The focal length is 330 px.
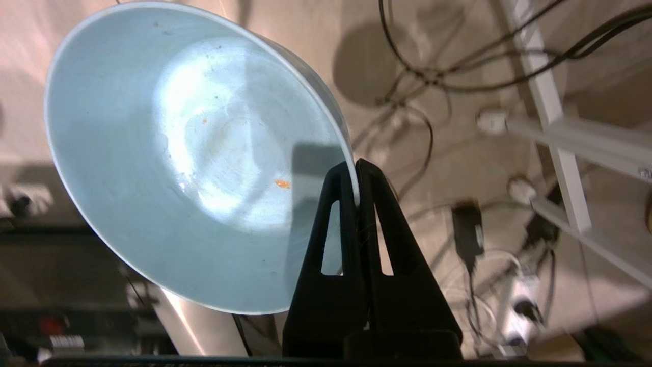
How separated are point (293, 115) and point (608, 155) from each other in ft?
1.282

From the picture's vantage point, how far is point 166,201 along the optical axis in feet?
0.513

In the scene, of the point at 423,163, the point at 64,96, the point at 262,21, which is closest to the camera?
the point at 64,96

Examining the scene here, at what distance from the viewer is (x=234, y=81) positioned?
0.461ft

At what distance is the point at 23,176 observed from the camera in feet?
1.962

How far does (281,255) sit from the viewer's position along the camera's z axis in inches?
6.44

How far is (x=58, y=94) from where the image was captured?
110 mm

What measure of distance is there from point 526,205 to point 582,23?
0.352m

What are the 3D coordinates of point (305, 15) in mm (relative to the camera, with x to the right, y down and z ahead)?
(-40, -278, 532)

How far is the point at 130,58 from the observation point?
0.119 metres

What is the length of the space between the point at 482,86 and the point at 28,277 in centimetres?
75.4

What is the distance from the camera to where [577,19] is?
0.556 meters

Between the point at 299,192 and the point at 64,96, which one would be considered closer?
the point at 64,96

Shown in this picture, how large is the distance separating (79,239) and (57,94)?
0.379 metres

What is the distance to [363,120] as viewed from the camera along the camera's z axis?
597 mm

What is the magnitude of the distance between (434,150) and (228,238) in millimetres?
536

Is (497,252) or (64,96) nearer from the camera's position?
(64,96)

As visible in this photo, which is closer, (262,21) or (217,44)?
(217,44)

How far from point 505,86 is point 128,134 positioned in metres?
0.627

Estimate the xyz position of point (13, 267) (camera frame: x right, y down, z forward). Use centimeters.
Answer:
(-41.2, 10.7, 41.9)

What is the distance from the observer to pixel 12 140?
0.577m

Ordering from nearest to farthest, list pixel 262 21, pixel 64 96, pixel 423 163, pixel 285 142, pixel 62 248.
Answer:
1. pixel 64 96
2. pixel 285 142
3. pixel 62 248
4. pixel 262 21
5. pixel 423 163

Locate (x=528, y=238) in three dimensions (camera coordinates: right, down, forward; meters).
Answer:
(0.450, 0.120, 0.737)
